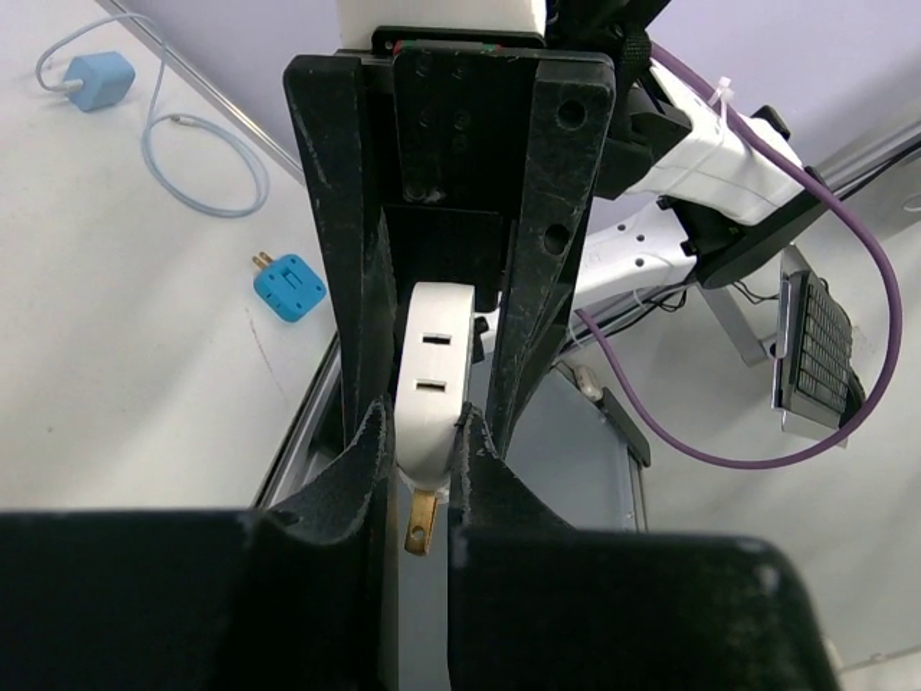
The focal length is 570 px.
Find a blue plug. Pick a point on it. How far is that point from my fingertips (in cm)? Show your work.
Where the fingertips would meet: at (436, 416), depth ~ 14.9 cm
Blue plug: at (289, 287), depth ~ 53.8 cm
Ahead = object depth - fingertip depth = 53.8 - 14.9 = 38.9 cm
Right of the fingertips ~ -15.5 cm
Down from the fingertips ~ -7.7 cm
Distance = sqrt(ahead**2 + right**2 + down**2) = sqrt(38.9**2 + (-15.5)**2 + (-7.7)**2) = 42.6 cm
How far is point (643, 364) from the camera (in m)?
0.946
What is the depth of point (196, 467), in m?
0.404
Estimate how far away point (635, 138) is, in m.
0.267
